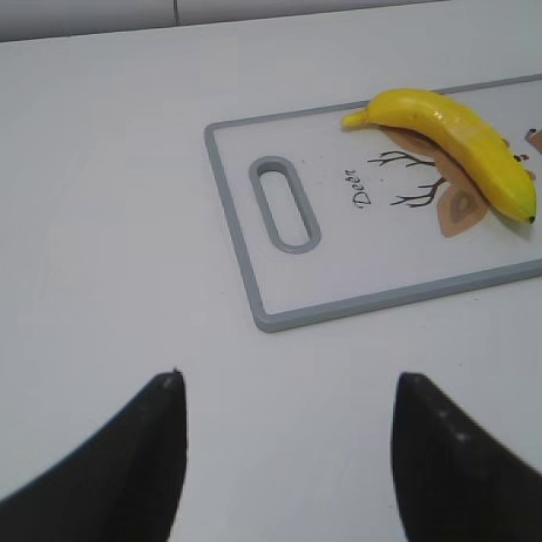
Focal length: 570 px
Distance from the fingertips to the cutting board seen at column 289, row 305: 28 cm.
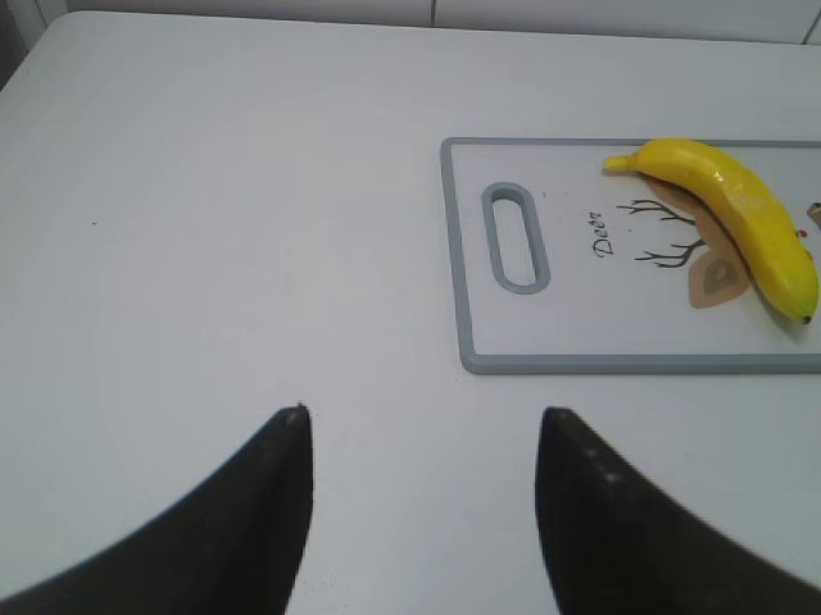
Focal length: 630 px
Distance from the fingertips to the board seen at column 565, row 327: 31 cm.
